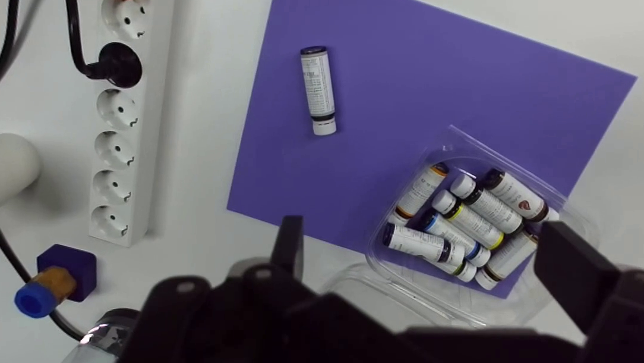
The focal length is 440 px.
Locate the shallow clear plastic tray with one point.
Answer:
(501, 309)

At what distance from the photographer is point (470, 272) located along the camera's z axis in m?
0.447

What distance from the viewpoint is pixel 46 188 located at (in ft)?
1.673

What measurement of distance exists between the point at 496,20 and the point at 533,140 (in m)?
0.116

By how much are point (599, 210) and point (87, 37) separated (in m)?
0.528

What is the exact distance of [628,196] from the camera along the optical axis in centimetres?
41.3

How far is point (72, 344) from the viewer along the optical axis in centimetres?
60.9

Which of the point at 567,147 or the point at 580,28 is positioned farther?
the point at 567,147

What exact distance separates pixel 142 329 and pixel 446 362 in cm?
6.4

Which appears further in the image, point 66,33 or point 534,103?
point 66,33

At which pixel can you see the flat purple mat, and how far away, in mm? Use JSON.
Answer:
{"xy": [421, 69], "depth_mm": 393}

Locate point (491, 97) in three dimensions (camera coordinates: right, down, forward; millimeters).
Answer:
(155, -77, 394)

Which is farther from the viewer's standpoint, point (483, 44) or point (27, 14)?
point (27, 14)

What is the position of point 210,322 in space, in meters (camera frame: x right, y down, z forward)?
(-0.028, 0.035, 0.110)

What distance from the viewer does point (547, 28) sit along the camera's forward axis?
0.365 metres

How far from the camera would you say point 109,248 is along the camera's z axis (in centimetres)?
53.1

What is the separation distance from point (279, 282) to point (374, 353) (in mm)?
38

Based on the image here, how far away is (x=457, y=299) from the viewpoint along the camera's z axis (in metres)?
0.483

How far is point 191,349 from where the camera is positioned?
0.321 ft
